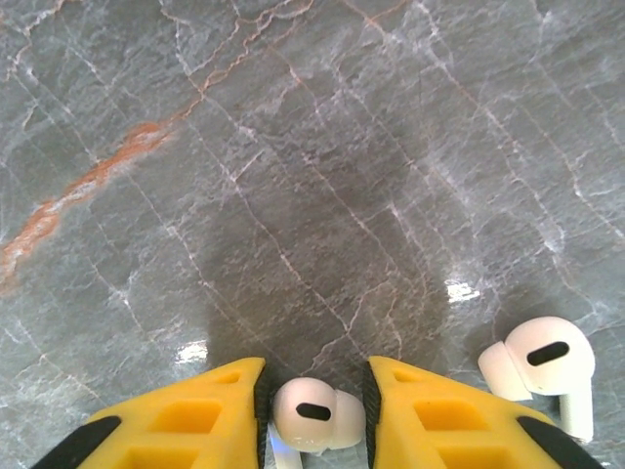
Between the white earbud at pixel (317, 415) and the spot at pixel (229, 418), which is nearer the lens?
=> The spot at pixel (229, 418).
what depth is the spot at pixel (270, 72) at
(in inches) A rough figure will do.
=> 3 inches.
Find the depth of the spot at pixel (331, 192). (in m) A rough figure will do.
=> 0.08 metres.
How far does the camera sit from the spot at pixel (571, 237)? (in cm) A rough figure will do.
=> 8 centimetres.
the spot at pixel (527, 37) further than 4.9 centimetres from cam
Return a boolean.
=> True
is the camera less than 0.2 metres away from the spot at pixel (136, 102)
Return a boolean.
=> True
